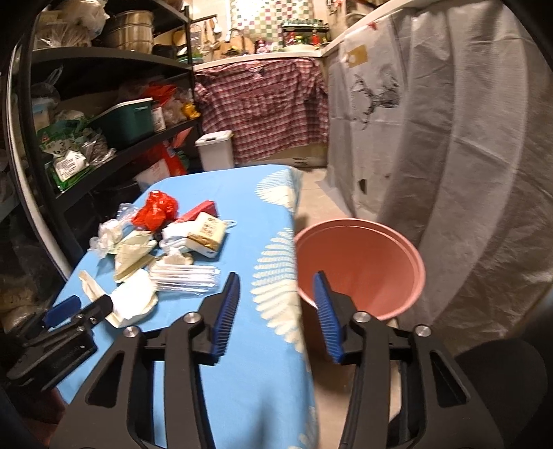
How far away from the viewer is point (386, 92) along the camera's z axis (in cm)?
42.1

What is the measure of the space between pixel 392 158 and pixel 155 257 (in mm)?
614

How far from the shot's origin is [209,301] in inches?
3.51

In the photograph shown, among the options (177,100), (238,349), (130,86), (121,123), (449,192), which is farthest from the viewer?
(177,100)

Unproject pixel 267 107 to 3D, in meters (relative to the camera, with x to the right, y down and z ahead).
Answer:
(-0.055, -0.744, 1.180)

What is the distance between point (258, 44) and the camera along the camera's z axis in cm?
130.9

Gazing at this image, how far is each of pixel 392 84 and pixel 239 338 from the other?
619mm

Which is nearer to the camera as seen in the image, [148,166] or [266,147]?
[148,166]

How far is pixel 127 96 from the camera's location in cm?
66.5

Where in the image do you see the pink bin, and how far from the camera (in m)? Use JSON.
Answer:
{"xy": [359, 266], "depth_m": 0.479}

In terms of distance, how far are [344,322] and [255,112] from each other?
4.466ft

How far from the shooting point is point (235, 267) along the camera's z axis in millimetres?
309

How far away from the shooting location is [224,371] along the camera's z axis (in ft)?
0.588

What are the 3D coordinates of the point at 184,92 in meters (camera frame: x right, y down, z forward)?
(-0.587, -0.853, 1.058)

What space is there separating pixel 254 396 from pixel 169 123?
1.195 meters

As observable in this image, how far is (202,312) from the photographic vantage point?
8.1cm

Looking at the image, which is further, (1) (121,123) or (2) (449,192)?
(1) (121,123)

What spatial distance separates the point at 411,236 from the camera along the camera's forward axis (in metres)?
0.426
